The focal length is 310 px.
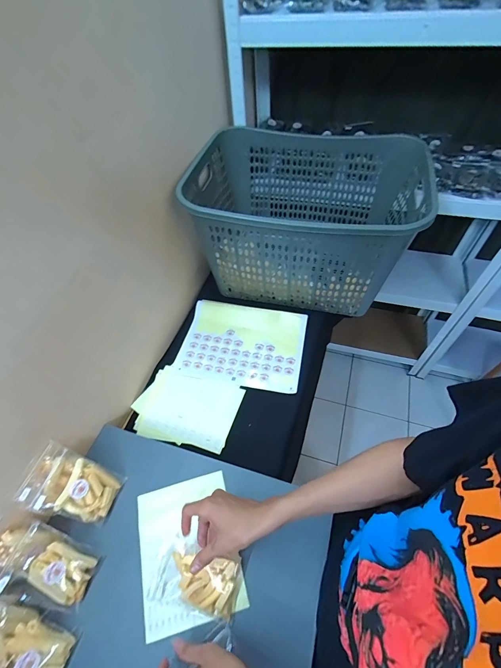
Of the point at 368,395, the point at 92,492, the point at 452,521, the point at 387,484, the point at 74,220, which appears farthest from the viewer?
the point at 368,395

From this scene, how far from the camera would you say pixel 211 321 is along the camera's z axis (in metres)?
0.89

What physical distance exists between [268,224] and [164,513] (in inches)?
23.92

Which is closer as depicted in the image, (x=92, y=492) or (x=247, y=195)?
(x=92, y=492)

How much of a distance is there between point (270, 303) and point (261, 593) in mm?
662

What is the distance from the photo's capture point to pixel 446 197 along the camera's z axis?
910 millimetres

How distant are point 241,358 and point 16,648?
626 mm

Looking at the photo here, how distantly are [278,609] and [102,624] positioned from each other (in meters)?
0.28

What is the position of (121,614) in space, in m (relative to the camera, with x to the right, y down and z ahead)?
(-0.211, 0.459, 0.505)

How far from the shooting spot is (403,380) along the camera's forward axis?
65.12 inches

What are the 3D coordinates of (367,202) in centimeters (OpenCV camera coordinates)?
(36.8, -41.5, 97.5)

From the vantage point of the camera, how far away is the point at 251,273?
2.661 ft

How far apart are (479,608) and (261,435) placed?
0.52 metres

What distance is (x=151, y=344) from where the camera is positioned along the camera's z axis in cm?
81.0

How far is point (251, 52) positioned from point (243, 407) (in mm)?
1064

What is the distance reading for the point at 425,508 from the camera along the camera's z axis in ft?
1.04

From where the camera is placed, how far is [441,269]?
135.7 cm

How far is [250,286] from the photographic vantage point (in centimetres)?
88.2

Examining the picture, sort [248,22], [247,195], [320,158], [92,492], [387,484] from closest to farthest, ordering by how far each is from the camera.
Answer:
[387,484], [92,492], [248,22], [320,158], [247,195]

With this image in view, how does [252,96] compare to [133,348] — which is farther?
[252,96]

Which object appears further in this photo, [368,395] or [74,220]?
[368,395]

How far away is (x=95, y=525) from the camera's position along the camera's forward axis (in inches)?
21.81

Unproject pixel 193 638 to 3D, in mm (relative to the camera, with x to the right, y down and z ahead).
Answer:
(-88, 467, 476)
